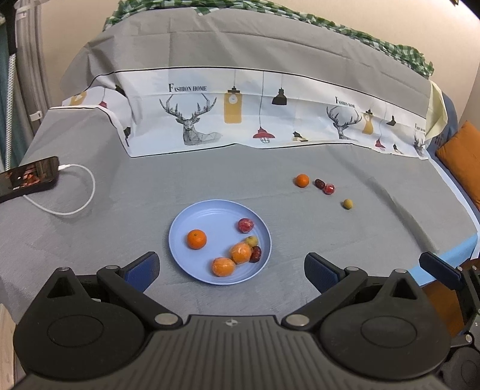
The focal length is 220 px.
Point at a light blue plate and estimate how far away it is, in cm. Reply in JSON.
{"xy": [217, 217], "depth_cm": 47.4}
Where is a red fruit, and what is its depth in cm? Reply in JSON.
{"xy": [245, 225], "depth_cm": 44.8}
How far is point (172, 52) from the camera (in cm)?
57.4
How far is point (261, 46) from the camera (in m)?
0.61
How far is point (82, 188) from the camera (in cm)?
31.9
